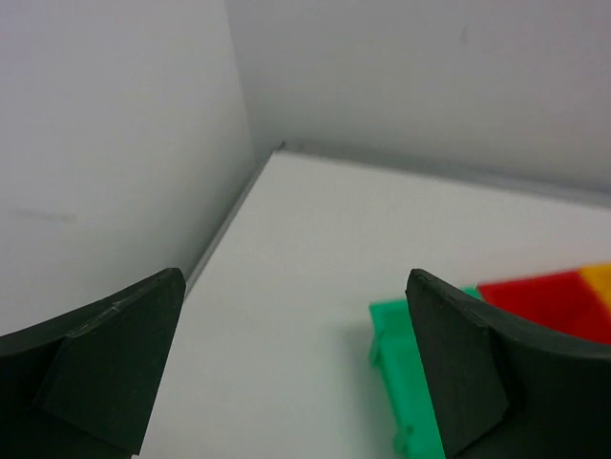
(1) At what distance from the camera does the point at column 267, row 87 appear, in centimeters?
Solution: approximately 64.5 centimeters
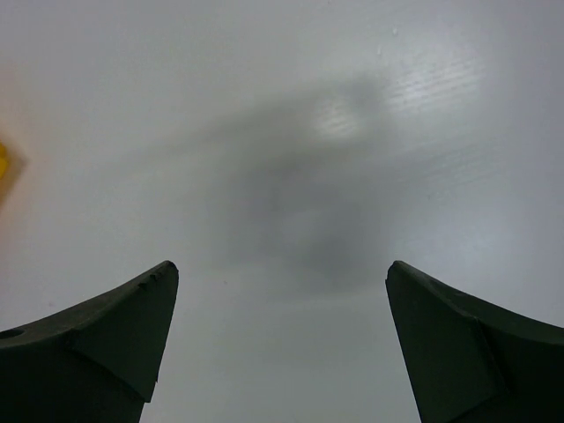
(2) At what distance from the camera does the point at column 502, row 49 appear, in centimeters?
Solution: approximately 21.2 centimeters
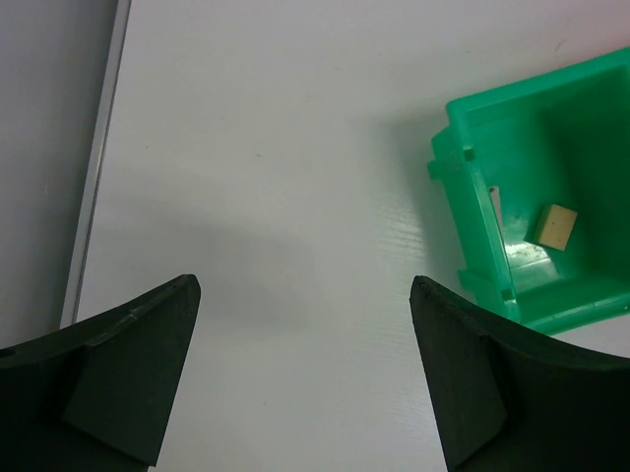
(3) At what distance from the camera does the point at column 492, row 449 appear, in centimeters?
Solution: approximately 8.1 centimeters
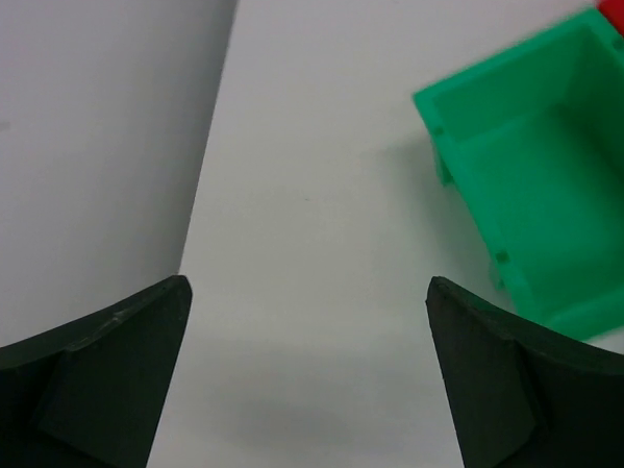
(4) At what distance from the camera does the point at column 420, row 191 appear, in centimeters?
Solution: approximately 32.8 centimeters
